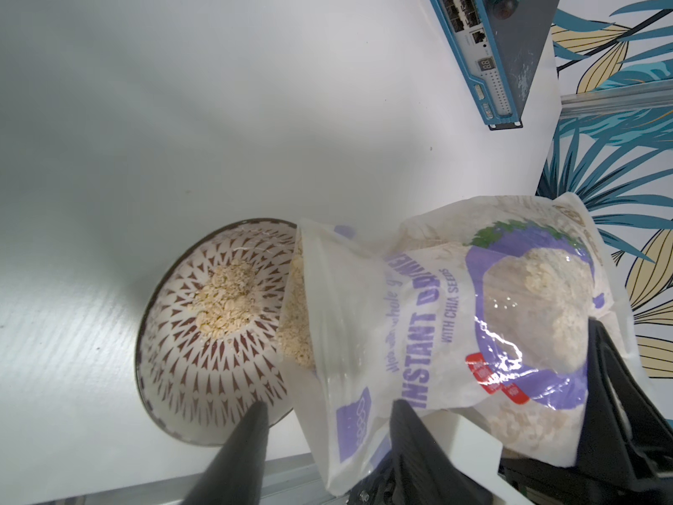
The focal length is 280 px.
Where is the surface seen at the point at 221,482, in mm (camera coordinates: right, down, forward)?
(-25, 47, 62)

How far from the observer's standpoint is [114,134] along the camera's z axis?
0.136 metres

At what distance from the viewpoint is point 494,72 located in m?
0.334

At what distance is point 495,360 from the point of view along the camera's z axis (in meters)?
0.125

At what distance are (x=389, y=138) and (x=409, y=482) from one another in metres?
0.259

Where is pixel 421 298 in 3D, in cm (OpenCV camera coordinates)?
(3.4, 1.7, 11.5)

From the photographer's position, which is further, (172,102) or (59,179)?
(172,102)

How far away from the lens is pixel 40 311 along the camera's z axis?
0.129m

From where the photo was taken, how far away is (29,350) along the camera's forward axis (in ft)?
0.424

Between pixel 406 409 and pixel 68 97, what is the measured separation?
18.3 cm

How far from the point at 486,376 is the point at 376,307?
59 mm

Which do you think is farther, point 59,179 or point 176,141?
point 176,141

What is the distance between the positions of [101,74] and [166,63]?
0.100ft

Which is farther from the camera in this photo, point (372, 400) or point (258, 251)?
point (258, 251)

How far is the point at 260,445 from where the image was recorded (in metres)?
0.084

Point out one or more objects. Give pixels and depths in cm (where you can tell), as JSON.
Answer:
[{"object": "breakfast bowl", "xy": [183, 384], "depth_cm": 14.8}, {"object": "clear pouch", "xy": [471, 306]}]

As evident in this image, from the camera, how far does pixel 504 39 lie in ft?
1.023

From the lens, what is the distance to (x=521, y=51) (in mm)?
347
